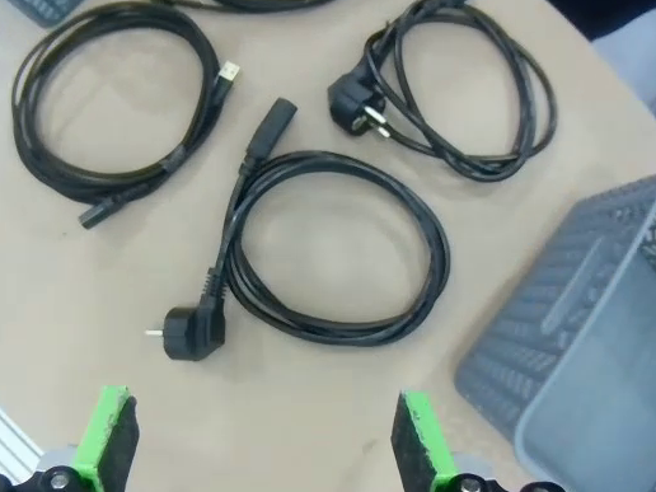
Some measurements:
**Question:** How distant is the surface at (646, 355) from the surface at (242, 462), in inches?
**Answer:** 15 inches

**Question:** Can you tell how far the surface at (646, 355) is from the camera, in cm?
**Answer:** 35 centimetres

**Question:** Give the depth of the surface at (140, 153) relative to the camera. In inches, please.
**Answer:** 13 inches

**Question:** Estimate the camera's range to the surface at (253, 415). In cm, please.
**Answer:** 32 centimetres

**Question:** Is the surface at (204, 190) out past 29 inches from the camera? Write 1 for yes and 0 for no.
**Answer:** 0

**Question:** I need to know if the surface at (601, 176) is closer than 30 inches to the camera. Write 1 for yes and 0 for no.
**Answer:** 1

